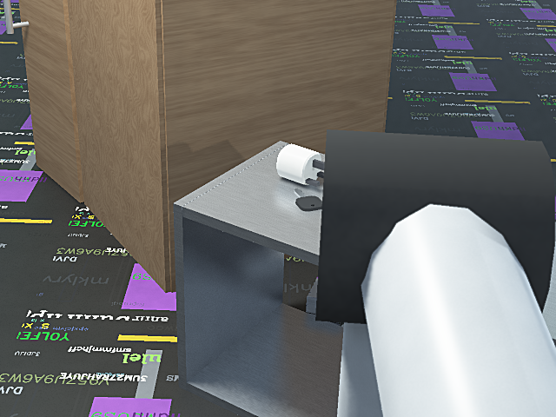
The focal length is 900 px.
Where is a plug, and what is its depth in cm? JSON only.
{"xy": [300, 165], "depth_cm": 96.3}
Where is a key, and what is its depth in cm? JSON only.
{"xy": [307, 201], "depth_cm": 93.9}
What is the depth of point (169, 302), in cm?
120.2
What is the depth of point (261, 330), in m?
1.132
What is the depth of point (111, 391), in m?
1.038
